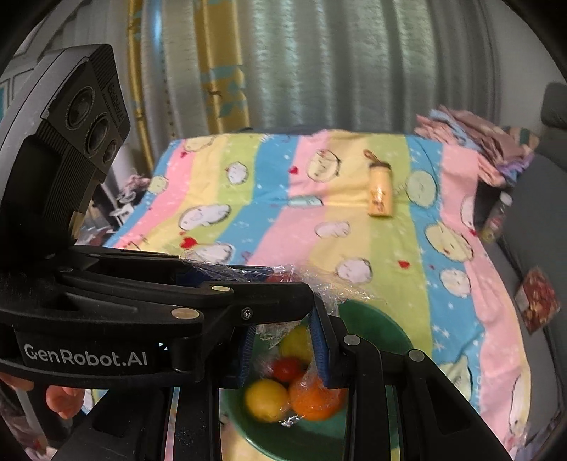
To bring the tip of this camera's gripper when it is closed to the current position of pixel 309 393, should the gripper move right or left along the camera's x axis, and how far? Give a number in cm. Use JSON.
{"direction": "right", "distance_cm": 2.9}

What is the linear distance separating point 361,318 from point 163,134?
4.291 feet

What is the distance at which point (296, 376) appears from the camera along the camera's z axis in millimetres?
218

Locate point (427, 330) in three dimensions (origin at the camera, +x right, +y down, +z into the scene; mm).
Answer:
(237, 142, 277)

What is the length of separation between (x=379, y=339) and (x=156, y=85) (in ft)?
4.647

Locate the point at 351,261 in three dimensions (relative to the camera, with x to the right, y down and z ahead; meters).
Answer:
(0.137, 0.036, 0.415)

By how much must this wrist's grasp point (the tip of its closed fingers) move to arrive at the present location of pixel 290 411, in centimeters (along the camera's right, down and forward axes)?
(0.9, 15.6, 6.6)

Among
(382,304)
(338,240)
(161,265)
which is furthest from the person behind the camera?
(338,240)

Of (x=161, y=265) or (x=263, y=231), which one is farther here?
(x=263, y=231)

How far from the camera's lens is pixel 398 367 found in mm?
60

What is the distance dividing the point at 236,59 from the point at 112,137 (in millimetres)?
1120

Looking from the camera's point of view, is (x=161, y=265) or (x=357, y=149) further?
(x=357, y=149)

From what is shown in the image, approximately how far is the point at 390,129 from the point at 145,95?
1.301 meters

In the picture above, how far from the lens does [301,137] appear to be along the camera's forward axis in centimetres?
62.1

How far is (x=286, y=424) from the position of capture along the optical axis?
192mm

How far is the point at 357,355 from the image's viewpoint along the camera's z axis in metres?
0.068

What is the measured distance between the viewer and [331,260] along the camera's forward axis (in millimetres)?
424

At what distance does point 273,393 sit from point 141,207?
29.79 inches

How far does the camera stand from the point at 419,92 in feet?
2.345

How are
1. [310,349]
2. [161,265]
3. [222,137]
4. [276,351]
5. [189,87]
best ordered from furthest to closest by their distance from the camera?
[189,87], [222,137], [276,351], [310,349], [161,265]

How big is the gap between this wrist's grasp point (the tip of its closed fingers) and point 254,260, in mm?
308

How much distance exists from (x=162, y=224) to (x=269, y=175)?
371 mm

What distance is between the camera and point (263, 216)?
0.586 meters

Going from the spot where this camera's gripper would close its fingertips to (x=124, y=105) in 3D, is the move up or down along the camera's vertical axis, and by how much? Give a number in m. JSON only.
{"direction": "up", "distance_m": 0.112}

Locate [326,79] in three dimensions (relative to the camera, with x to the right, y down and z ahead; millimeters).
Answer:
(205, -745, 783)

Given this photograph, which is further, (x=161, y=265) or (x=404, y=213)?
(x=404, y=213)

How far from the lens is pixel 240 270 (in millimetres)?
121
